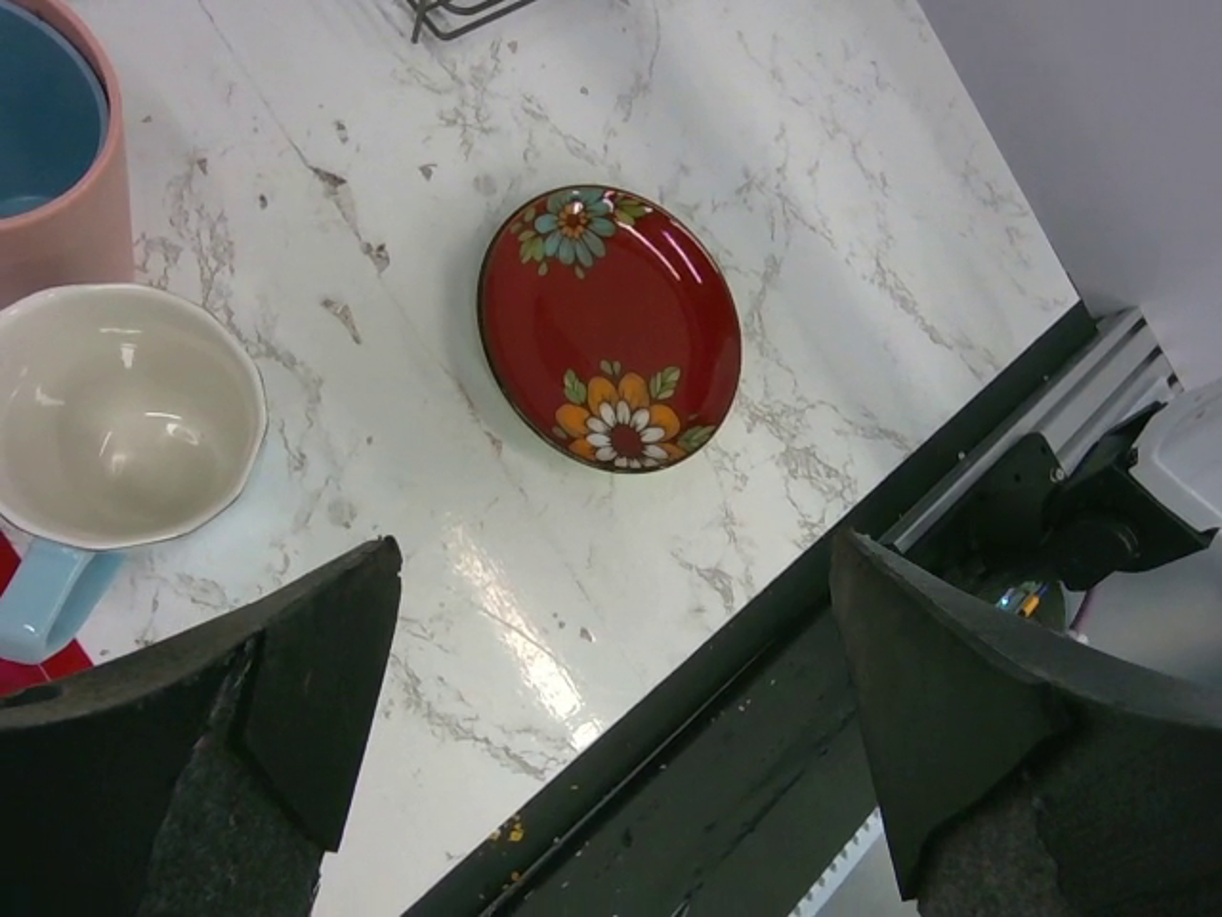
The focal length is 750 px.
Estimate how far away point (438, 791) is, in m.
0.35
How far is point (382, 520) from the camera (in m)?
0.36
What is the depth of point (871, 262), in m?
0.53
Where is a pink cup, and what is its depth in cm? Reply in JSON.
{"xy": [73, 239], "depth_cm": 23.5}
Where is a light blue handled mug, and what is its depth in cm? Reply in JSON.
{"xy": [134, 405], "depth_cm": 30.2}
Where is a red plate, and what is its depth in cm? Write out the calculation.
Pixel: (608, 319)
Opposite edges: (506, 225), (712, 432)
Span in pixels = √((712 - 506)² + (432 - 225)²) = 292 px
Physical span ≈ 15.6 cm
Depth = focal length × physical span / span in pixels = 750 × 15.6 / 292 = 40.1 cm
